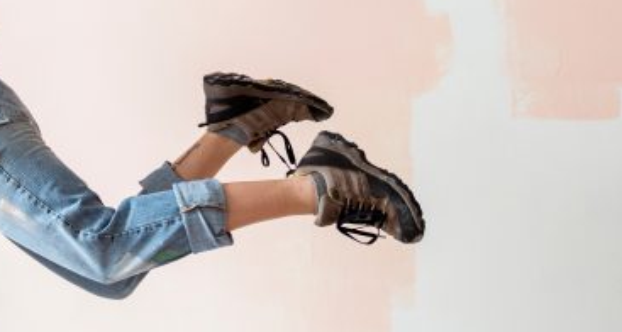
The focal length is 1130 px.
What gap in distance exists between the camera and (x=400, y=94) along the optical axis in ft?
9.43

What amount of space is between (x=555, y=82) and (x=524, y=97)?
80 millimetres

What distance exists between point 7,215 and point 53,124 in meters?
1.18

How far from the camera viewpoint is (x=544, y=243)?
2.81 metres

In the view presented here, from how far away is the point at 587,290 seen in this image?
280 cm

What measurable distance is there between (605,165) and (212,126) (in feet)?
3.71

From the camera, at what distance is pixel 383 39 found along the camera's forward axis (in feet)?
9.50

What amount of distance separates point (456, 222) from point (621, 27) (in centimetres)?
61

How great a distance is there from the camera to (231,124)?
2127 millimetres

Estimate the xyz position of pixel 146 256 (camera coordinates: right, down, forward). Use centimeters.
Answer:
(-26, 14, 175)

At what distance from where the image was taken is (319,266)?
112 inches

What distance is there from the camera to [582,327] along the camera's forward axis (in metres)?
2.79

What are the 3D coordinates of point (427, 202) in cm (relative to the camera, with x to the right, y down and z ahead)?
(28, 9, 284)

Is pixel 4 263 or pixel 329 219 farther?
pixel 4 263

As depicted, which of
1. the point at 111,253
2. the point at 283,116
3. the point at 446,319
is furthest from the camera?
the point at 446,319

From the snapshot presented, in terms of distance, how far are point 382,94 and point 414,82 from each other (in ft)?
0.27

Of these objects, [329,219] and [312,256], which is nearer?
[329,219]

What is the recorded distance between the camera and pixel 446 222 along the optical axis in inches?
111

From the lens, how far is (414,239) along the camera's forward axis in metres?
1.93

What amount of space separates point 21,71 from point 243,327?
2.92ft

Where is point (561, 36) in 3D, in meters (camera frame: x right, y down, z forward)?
(0.60, -0.31, 2.88)

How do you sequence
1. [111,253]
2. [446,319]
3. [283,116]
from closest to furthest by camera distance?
[111,253], [283,116], [446,319]

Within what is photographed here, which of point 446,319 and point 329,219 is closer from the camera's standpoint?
point 329,219
